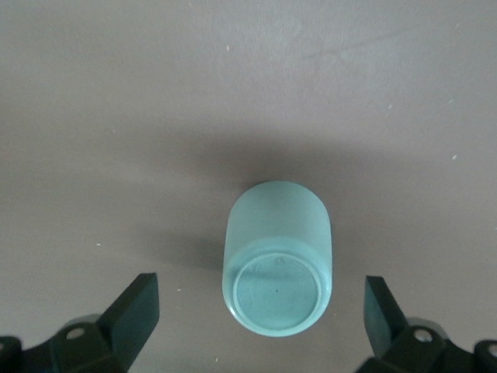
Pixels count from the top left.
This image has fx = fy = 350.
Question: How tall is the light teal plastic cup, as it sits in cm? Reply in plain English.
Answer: I'd say 8.5 centimetres.

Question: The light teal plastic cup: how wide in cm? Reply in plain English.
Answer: roughly 5.7 centimetres

